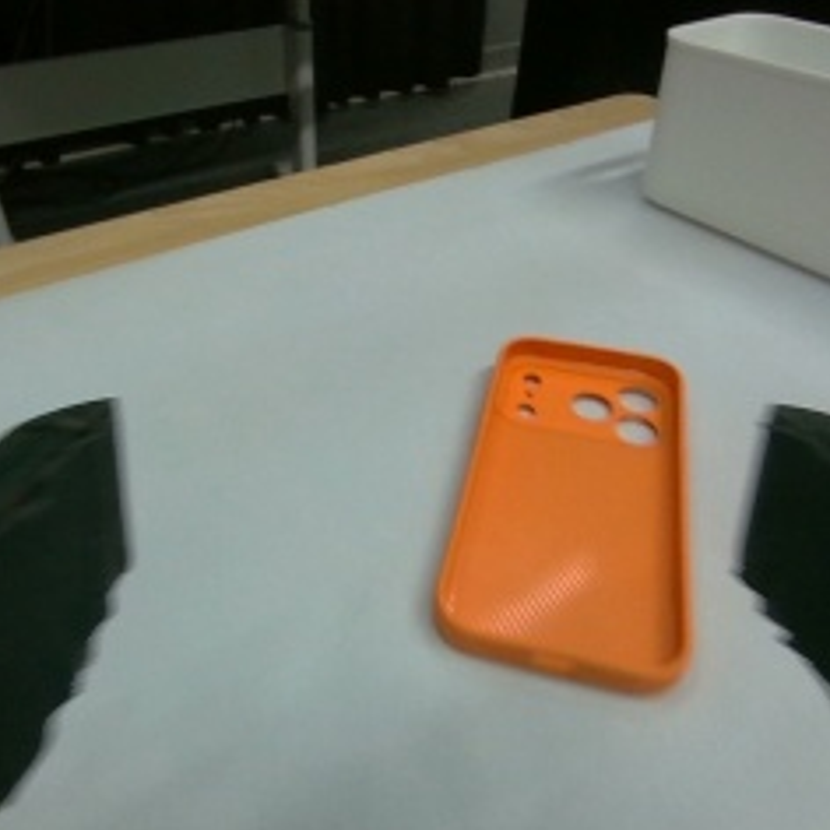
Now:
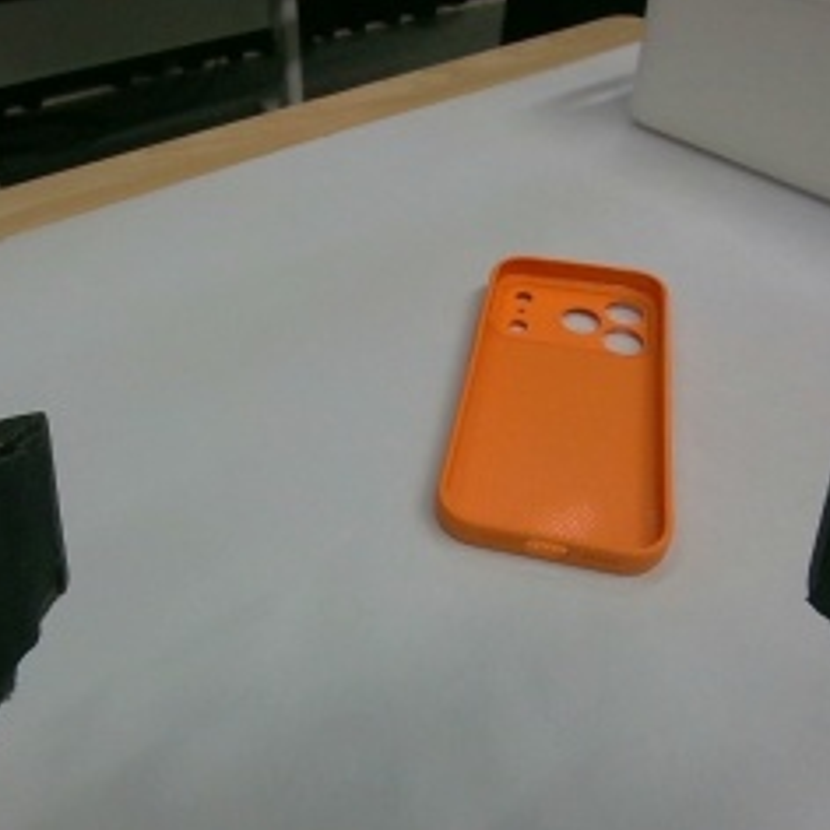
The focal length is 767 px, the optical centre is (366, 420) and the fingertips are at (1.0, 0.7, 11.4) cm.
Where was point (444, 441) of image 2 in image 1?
[445, 535]
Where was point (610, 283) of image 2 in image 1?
[622, 367]
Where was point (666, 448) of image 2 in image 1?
[683, 552]
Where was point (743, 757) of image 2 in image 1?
out of view
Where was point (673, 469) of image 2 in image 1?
[690, 576]
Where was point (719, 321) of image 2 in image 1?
[736, 411]
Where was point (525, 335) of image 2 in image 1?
[533, 421]
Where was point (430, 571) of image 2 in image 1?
[427, 681]
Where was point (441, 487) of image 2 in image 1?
[439, 589]
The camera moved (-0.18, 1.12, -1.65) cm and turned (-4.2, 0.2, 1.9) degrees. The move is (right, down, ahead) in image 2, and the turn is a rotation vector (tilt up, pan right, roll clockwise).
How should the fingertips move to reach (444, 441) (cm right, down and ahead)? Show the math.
Match in image 1: (445, 535)
Lens distortion: small
Corrected for the turn = (445, 535) rotated by (4.2, -0.2, -1.9) degrees = (444, 475)
Disparity in y = 475 - 441 = 34 px
Pixels from centre = 475 - 420 = 55 px
Depth = (focal length × move down - pixels from centre × move ahead) / disparity = (767 × 1.12 - 55 × (-1.65)) / 34 = (859.04 - (-90.75)) / 34 = 949.79 / 34 = 27.9 cm
Right of the camera = (x - centre x) × depth / focal length = (444 - 366) × 27.9 / 767 = 2.8 cm
Down from the camera = (y - centre y) × depth / focal length = (441 - 420) × 27.9 / 767 = 0.8 cm
From the fingertips = (right, down, depth) - fingertips = (2.8, 0.8, 27.9) - (1.0, 0.7, 11.4) = (1.8, 0.1, 16.5) cm
Between the fingers? no
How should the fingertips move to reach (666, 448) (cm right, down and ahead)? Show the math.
Match in image 1: (683, 552)
Lens distortion: small
Corrected for the turn = (683, 552) rotated by (4.2, -0.2, -1.9) degrees = (680, 484)
Disparity in y = 484 - 448 = 36 px
Pixels from centre = 484 - 420 = 64 px
Depth = (focal length × move down - pixels from centre × move ahead) / disparity = (767 × 1.12 - 64 × (-1.65)) / 36 = (859.04 - (-105.6)) / 36 = 964.64 / 36 = 26.8 cm
Right of the camera = (x - centre x) × depth / focal length = (666 - 366) × 26.8 / 767 = 10.5 cm
Down from the camera = (y - centre y) × depth / focal length = (448 - 420) × 26.8 / 767 = 1.0 cm
From the fingertips = (right, down, depth) - fingertips = (10.5, 1.0, 26.8) - (1.0, 0.7, 11.4) = (9.5, 0.3, 15.4) cm
Between the fingers? no
